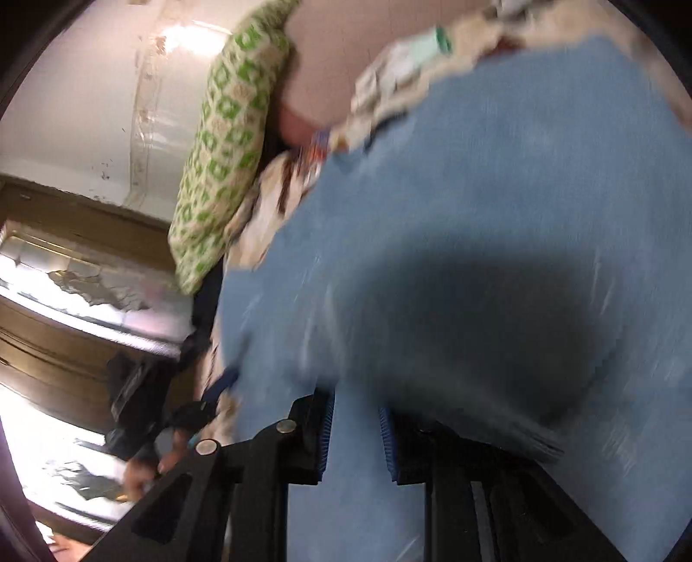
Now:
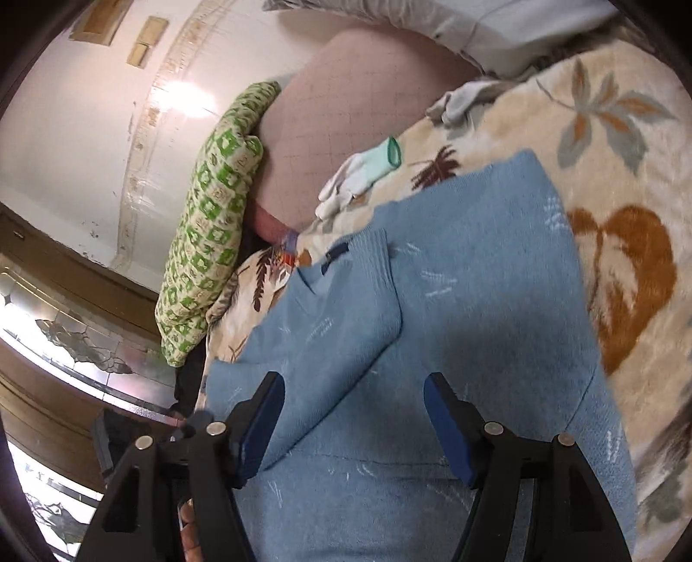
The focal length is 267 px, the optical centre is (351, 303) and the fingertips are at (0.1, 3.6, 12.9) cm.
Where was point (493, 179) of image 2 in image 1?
[567, 57]
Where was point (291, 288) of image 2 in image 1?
[324, 180]
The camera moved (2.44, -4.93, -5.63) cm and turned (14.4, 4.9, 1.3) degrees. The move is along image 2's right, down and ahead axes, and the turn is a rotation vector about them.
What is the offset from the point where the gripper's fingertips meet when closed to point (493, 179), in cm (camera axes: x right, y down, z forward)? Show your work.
Same point in image 1: (567, 57)
Lens distortion: too large to triangulate
Estimated depth: about 16.3 cm
Right of the camera: about 10.7 cm
Down from the camera: about -9.4 cm
Offset = (right, down, depth) - fingertips = (10.7, -9.4, 16.3) - (0.1, 3.6, 12.9) = (10.6, -13.0, 3.4) cm
Between the fingers? no
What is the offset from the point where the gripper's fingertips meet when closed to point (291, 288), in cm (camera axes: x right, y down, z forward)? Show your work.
Same point in image 1: (324, 180)
Lens distortion: too large to triangulate
Estimated depth: about 35.8 cm
Right of the camera: about -8.1 cm
Down from the camera: about -2.2 cm
Offset = (right, down, depth) - fingertips = (-8.1, -2.2, 35.8) - (0.1, 3.6, 12.9) = (-8.2, -5.8, 22.9) cm
Between the fingers? no
